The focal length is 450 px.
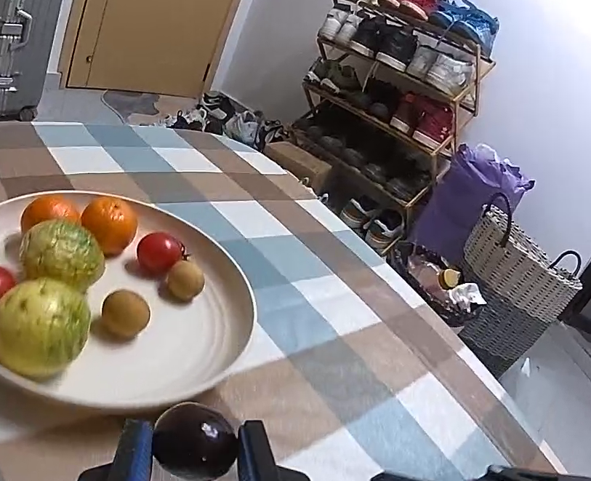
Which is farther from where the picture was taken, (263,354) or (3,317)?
(263,354)

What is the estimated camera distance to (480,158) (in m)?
1.526

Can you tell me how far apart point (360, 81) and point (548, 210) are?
0.942 meters

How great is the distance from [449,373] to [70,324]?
32.8 cm

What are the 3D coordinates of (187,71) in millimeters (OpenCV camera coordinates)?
(-615, -1070, 2616)

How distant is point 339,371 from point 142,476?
0.238 meters

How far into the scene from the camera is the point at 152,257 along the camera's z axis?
29.6cm

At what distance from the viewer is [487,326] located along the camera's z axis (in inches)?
46.06

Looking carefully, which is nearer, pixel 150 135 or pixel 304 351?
pixel 304 351

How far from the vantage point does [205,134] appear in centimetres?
64.1

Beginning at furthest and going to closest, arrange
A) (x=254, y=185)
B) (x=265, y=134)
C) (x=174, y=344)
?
(x=265, y=134) > (x=254, y=185) > (x=174, y=344)

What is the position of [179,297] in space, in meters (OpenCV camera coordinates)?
(-0.078, 0.038, 0.292)

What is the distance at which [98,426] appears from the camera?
0.192 m

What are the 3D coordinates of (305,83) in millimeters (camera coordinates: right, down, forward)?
(72, -715, 1969)

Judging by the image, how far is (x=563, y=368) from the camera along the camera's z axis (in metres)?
1.891

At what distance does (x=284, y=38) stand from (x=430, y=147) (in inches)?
50.47

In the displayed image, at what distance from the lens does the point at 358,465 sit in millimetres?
247

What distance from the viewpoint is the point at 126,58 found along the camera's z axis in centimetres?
226.1

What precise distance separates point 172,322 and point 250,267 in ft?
0.377

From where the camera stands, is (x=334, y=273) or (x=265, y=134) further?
(x=265, y=134)

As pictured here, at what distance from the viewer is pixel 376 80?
1.835 meters

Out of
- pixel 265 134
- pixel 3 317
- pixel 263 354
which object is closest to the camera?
pixel 3 317

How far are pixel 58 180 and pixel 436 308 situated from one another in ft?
2.508
